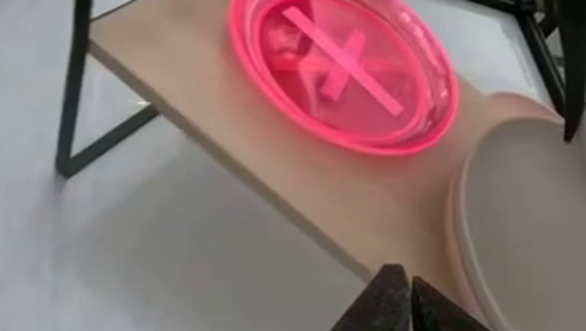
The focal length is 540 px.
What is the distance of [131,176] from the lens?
0.423 meters

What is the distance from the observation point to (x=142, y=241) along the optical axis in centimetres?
39.8

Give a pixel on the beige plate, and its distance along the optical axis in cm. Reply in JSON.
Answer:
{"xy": [563, 264], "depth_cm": 30.3}

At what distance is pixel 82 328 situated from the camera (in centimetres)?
35.2

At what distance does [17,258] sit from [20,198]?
0.044 metres

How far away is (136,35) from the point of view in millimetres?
306

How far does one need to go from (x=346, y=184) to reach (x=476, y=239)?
79 millimetres

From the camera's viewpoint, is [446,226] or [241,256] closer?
[446,226]

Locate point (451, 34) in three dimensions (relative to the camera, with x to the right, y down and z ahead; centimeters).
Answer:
(20.9, -17.1, 69.8)

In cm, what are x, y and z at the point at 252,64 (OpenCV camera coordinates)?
(-2.1, -5.6, 30.8)

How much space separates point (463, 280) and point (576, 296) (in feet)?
0.271

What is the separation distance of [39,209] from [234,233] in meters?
0.136

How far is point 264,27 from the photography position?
0.339 meters

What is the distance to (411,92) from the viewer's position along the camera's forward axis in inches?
13.94

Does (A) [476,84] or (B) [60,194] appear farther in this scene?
(A) [476,84]

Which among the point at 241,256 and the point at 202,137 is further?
the point at 241,256

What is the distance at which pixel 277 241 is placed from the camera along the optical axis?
1.437 ft

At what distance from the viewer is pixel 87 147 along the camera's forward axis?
42.1cm
